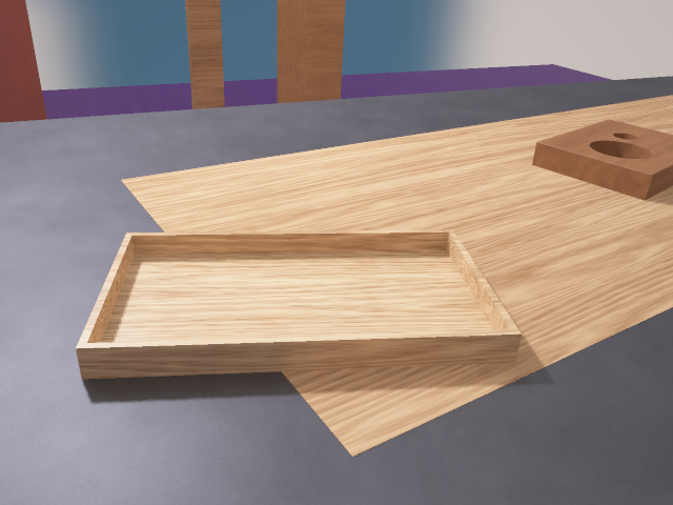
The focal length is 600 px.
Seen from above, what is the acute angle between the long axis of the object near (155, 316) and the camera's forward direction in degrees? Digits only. 82
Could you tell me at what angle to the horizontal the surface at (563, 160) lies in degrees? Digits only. 90
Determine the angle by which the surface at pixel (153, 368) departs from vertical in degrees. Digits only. 0
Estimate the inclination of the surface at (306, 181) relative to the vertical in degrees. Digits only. 90
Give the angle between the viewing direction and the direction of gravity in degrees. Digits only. 62
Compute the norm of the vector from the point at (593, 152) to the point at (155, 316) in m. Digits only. 0.334
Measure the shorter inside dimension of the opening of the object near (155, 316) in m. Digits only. 0.087
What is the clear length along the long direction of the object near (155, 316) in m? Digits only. 0.159
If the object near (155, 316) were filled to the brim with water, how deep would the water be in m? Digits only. 0.011
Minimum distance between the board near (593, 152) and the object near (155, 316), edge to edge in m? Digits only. 0.168
